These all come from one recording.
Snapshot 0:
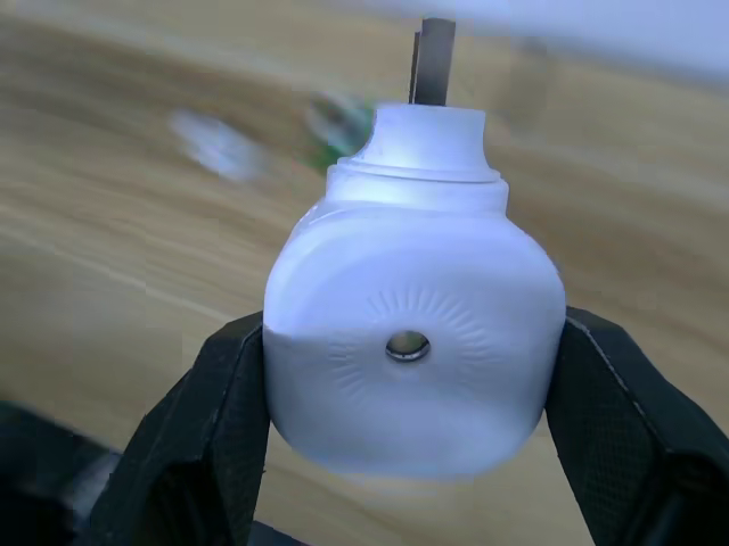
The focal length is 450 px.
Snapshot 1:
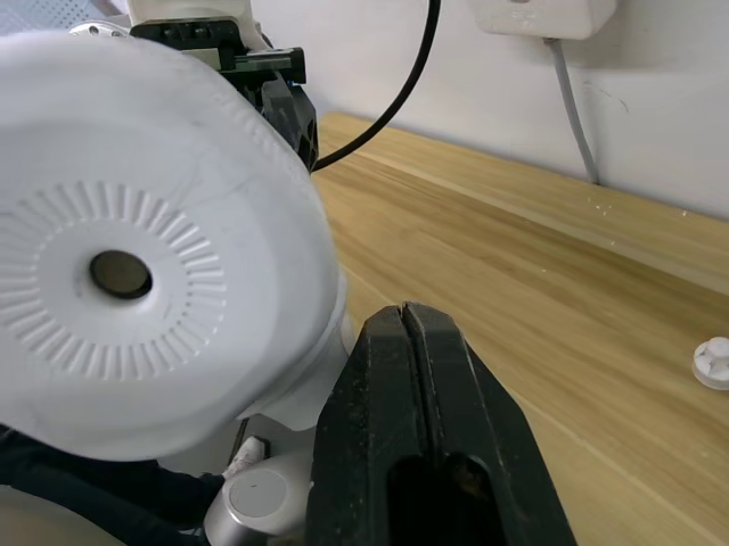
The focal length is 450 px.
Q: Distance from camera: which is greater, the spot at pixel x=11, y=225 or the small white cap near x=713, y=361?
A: small white cap near x=713, y=361
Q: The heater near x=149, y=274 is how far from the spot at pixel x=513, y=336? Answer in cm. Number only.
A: 33.7
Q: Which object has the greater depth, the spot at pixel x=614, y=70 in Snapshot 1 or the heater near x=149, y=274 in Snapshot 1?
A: spot at pixel x=614, y=70 in Snapshot 1
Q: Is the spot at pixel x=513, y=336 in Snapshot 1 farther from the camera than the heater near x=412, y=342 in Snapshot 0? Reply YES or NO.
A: YES
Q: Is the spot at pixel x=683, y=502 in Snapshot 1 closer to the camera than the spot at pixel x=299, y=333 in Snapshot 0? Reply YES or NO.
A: NO
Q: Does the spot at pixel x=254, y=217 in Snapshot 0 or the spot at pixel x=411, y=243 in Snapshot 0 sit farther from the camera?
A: spot at pixel x=254, y=217 in Snapshot 0
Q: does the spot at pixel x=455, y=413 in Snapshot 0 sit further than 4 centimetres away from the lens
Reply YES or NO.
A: YES
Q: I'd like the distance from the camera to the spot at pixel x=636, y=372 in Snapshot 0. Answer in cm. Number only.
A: 6.6
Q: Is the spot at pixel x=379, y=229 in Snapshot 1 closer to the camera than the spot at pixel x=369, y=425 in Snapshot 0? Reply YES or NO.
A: NO
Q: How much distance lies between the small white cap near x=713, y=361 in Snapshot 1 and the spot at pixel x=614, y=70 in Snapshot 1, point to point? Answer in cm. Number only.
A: 21.2
